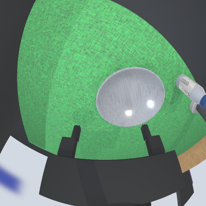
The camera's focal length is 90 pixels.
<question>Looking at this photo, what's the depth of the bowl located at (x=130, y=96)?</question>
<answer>approximately 236 mm</answer>
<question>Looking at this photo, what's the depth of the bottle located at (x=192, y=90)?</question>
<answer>approximately 142 mm</answer>
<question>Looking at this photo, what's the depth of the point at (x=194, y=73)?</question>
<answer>approximately 883 mm</answer>
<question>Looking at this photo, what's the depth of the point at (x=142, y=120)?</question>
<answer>approximately 235 mm</answer>
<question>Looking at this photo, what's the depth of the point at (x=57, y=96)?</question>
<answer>approximately 250 mm</answer>
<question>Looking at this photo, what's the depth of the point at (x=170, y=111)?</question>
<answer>approximately 268 mm</answer>
